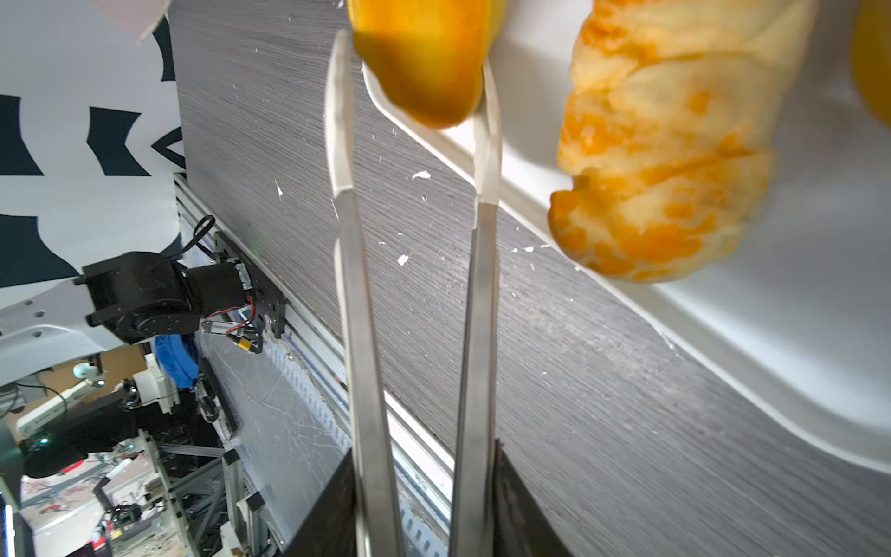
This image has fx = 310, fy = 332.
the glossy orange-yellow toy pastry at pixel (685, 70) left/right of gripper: Right.
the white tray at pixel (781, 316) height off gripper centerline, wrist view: Up: 0.026 meters.
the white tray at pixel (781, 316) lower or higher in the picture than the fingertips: Higher.
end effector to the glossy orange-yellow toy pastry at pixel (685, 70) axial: 0.038 meters.
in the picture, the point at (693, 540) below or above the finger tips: Below.
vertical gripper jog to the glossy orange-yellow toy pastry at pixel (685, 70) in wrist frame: Up: 0.098 meters.
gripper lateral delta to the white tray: Right: 0.133 meters.
